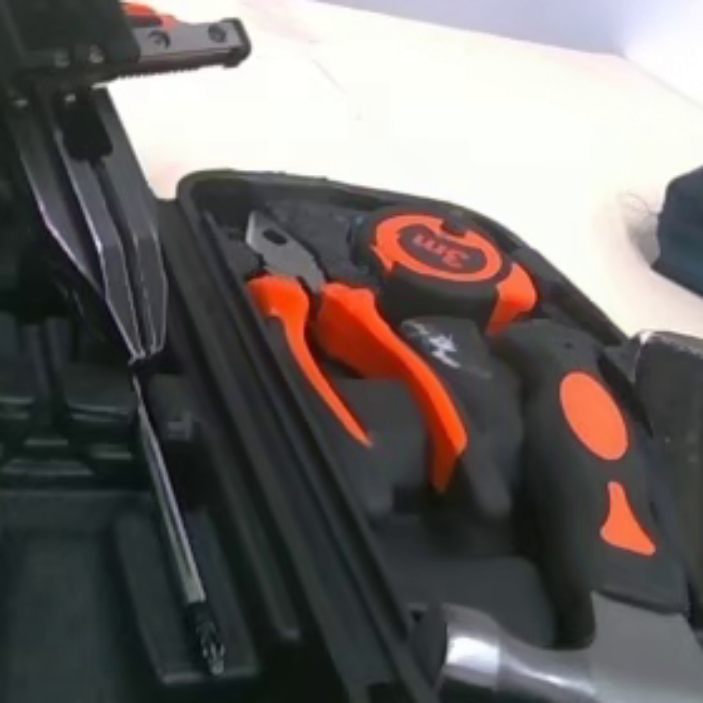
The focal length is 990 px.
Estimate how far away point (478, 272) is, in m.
0.338
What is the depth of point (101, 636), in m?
0.190
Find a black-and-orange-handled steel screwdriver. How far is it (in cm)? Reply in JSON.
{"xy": [438, 267], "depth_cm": 33.6}
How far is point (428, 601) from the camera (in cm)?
21.5
